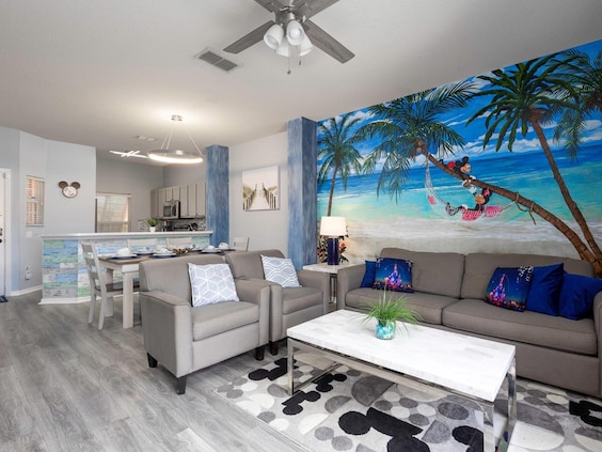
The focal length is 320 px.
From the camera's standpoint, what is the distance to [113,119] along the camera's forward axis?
15.6 feet

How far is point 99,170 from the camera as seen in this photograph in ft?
25.7

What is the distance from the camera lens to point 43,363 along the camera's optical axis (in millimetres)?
2813

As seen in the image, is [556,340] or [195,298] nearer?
[556,340]

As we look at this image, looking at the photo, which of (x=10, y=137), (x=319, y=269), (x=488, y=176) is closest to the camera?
(x=488, y=176)

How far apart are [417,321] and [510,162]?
72.3 inches

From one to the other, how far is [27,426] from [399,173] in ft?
12.8

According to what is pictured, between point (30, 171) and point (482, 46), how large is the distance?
6.99 metres

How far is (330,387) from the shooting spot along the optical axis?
229 centimetres

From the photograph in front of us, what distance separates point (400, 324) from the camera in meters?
2.34

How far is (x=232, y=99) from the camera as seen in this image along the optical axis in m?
4.01

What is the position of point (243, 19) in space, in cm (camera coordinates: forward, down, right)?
(247, -159, -44)

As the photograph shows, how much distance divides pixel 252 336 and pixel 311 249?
7.04 feet

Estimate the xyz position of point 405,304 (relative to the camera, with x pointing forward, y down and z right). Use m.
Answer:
(2.89, 0.72, 0.96)

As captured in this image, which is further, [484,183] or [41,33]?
[484,183]

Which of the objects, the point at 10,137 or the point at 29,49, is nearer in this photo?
the point at 29,49

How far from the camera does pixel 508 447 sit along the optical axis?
167 centimetres

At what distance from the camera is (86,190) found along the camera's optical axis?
659cm

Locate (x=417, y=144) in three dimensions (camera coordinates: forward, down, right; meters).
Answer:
(3.76, -0.97, 1.41)

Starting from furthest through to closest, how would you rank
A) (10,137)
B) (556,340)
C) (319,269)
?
(10,137) → (319,269) → (556,340)

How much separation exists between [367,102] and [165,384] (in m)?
3.71

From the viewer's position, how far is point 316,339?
6.63ft

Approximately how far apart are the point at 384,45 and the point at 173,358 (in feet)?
9.89
